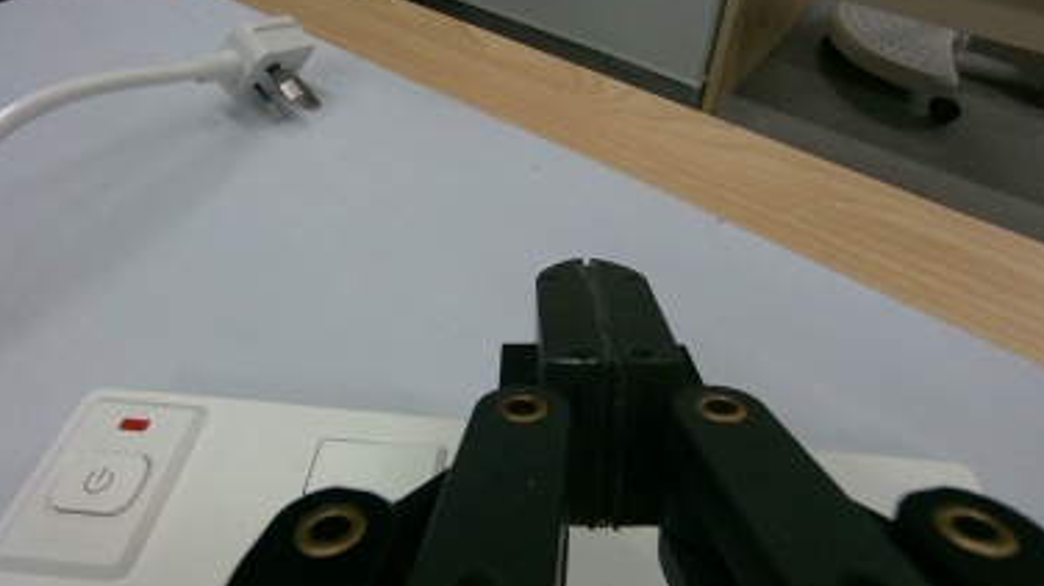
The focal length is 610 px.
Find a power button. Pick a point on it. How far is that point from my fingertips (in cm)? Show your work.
Where the fingertips would meet: at (582, 306), depth ≈ 11.2 cm
Power button: at (104, 476), depth ≈ 13.1 cm
Ahead = object depth − fingertip depth = 13.1 − 11.2 = 1.9 cm
Right of the fingertips ≈ -10.3 cm
Down from the fingertips ≈ 3.8 cm
Straight-line distance = √(ahead² + right² + down²) = √(1.9² + (-10.3)² + 3.8²) = 11.1 cm
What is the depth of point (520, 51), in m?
0.362
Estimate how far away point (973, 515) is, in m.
0.056
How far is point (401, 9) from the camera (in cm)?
39.7
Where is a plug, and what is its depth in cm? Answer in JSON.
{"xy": [273, 45], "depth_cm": 25.3}
